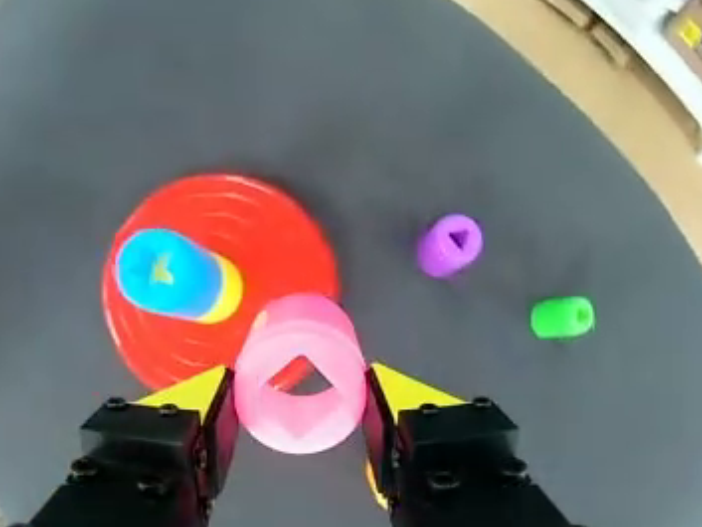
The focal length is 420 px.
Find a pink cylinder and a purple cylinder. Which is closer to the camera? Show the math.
Pink cylinder: pixel (313, 313), depth ≈ 11.5 cm
Purple cylinder: pixel (450, 243), depth ≈ 24.9 cm
Comparison: 11.5 < 24.9
Closer: pink cylinder
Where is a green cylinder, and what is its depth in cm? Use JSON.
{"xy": [565, 317], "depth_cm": 24.2}
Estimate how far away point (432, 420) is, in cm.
8.3
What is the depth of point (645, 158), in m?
1.028
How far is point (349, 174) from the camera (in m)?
0.317
